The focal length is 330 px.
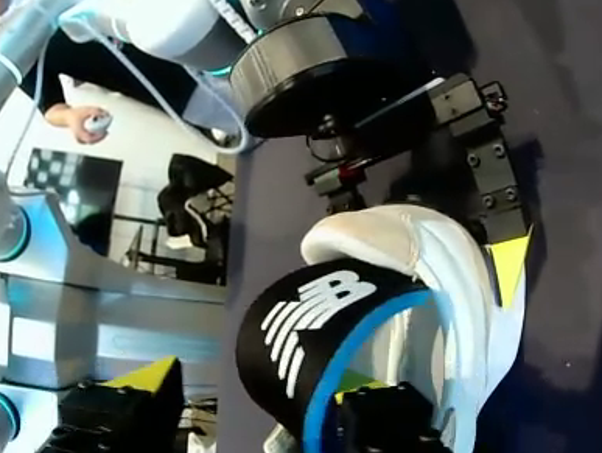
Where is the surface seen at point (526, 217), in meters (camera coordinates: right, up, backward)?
(0.104, 0.005, -0.124)

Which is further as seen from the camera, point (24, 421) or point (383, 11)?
point (24, 421)

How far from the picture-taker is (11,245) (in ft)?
1.456

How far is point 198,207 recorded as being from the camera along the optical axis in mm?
1952

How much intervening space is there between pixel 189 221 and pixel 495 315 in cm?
206.3

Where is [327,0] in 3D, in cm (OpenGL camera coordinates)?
(1.8, 11.4, -13.7)

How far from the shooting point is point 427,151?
23.4 cm

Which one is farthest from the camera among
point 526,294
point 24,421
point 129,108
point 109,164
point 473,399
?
point 129,108

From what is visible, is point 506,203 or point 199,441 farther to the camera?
point 199,441

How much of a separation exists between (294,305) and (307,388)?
3.2cm

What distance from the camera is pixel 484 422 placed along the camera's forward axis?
14.9 cm

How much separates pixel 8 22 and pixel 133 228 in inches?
96.42

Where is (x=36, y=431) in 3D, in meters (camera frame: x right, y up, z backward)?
(-0.526, -0.430, -0.408)

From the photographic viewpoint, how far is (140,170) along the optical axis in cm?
273.0

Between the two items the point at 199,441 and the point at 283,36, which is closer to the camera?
the point at 283,36

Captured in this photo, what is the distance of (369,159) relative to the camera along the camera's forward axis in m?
0.192

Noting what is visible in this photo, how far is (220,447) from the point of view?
422 millimetres

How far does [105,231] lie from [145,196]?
22.47 inches

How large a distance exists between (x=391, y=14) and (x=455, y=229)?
0.112 meters

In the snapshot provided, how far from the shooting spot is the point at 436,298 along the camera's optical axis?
0.113 meters

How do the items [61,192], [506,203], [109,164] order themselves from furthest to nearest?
[109,164], [61,192], [506,203]

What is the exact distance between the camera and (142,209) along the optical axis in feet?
8.771

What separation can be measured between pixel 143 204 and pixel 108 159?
0.547 meters
